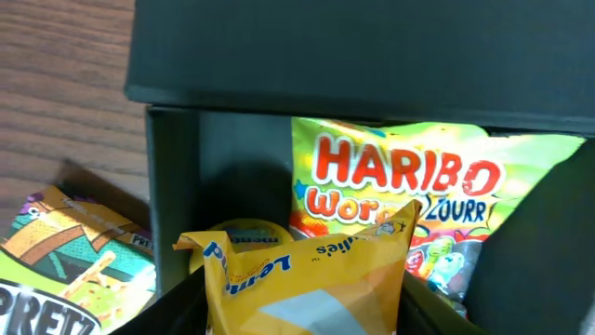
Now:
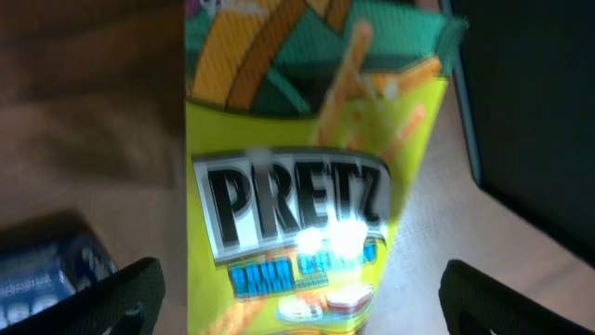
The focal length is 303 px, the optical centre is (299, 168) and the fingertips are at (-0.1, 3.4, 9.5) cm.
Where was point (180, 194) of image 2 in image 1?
out of view
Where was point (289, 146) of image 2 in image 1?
[46, 292]
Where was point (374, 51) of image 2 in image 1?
[112, 266]
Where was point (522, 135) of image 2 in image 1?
out of view
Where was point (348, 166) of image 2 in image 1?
[77, 314]
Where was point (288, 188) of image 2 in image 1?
[35, 312]
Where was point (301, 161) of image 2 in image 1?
[50, 301]
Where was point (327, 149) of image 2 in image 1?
[68, 301]
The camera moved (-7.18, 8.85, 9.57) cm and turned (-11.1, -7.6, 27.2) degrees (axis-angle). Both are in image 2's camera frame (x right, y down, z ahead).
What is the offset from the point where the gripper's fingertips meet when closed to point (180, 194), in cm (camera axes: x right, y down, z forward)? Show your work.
Same point in image 1: out of view, so can't triangulate
Depth by eye: about 12.5 cm
Right of the camera = (x - centre x) * depth / focal length = (180 - 299) * 12.5 / 303 = -4.9 cm
Down from the camera = (y - centre y) * depth / focal length = (194 - 168) * 12.5 / 303 = 1.1 cm
Offset = (right, down, depth) - fingertips = (-4.9, 1.1, 12.5) - (-0.1, 3.4, 9.5) = (-4.8, -2.3, 3.0) cm
Between the fingers? no
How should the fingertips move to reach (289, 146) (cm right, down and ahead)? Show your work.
Same point in image 1: (46, 292)
Lens distortion: small
Corrected for the turn = (46, 292) rotated by (11.1, 7.6, -27.2) degrees = (180, 299)
Parallax in y = 299 - 146 = 153 px
Pixels from centre = 299 - 168 = 131 px
Depth = (focal length * move down - pixels from centre * move ahead) / parallax = (303 * 8.85 - 131 * 9.57) / 153 = (2681.55 - 1253.67) / 153 = 1427.88 / 153 = 9.3 cm
Right of the camera = (x - centre x) * depth / focal length = (289 - 299) * 9.3 / 303 = -0.3 cm
Down from the camera = (y - centre y) * depth / focal length = (146 - 168) * 9.3 / 303 = -0.7 cm
Offset = (right, down, depth) - fingertips = (-0.3, -0.7, 9.3) - (-0.1, 3.4, 9.5) = (-0.2, -4.1, -0.2) cm
Between the fingers? no
